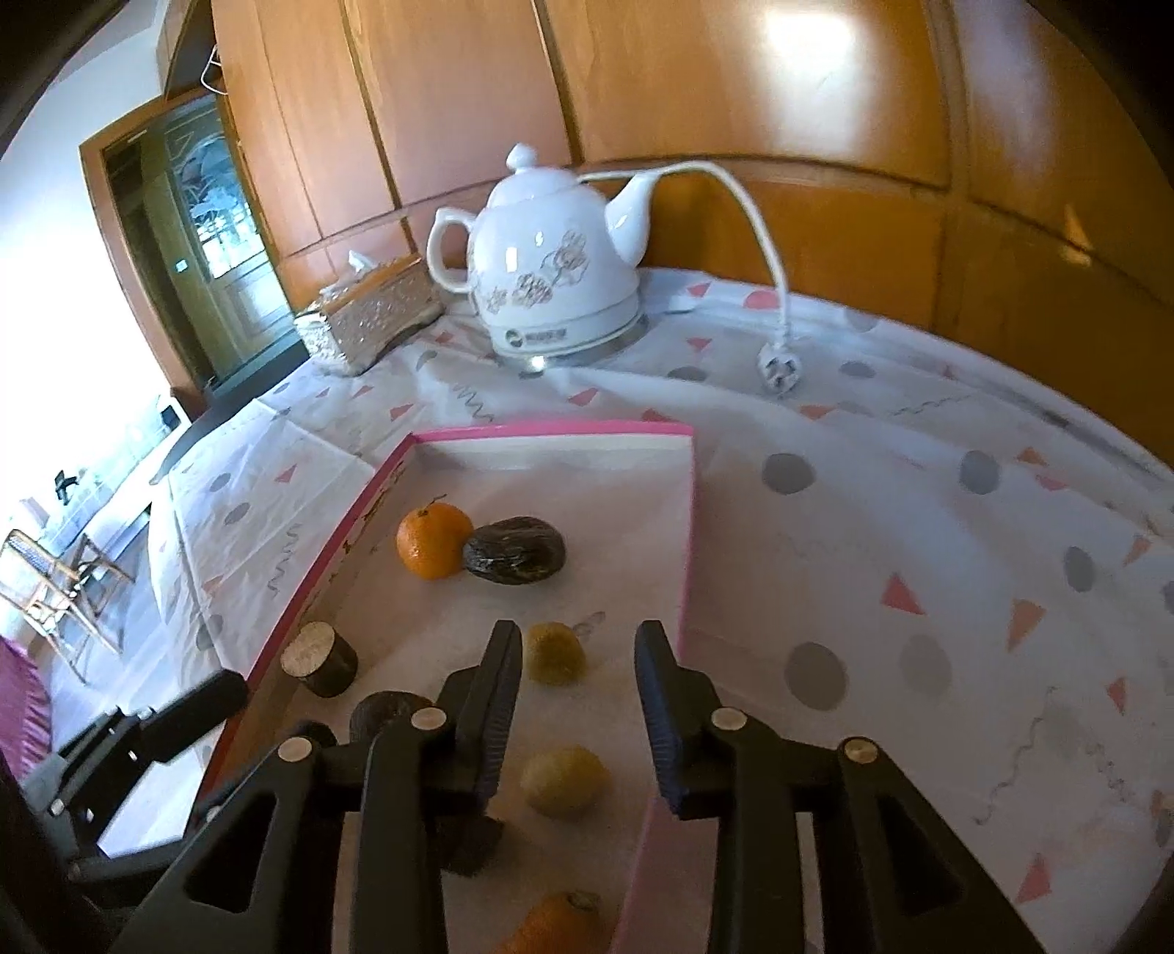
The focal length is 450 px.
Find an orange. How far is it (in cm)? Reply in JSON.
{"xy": [430, 538], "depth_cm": 20.4}
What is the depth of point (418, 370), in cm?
42.5
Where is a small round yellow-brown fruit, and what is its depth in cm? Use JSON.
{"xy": [560, 780], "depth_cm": 12.7}
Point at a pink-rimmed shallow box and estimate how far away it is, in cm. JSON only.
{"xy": [613, 485], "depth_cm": 24.6}
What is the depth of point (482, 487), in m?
0.267
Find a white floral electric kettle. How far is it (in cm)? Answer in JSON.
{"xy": [552, 282], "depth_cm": 31.4}
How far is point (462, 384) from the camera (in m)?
0.361
